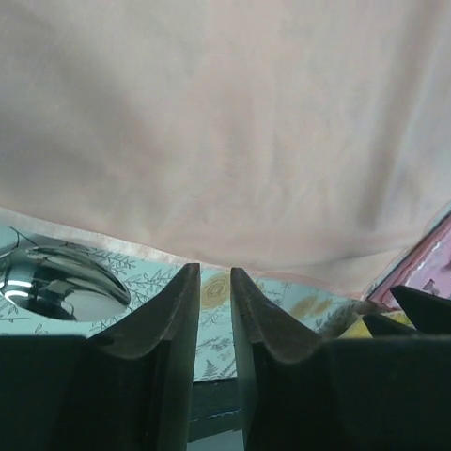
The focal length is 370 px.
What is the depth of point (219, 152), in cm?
19.3
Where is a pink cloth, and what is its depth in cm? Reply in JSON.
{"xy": [290, 140], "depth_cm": 21.7}
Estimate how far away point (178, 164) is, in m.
0.184
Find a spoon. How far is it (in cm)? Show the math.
Position in the image: (54, 282)
Endpoints: (21, 306), (36, 247)
Apparent size = sqrt((36 - 21)^2 + (306 - 247)^2) = 61 px
Physical size ≈ 2.7 cm
Depth = focal length * physical size / apparent size = 370 * 2.7 / 61 = 16.4 cm
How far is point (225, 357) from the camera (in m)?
0.364
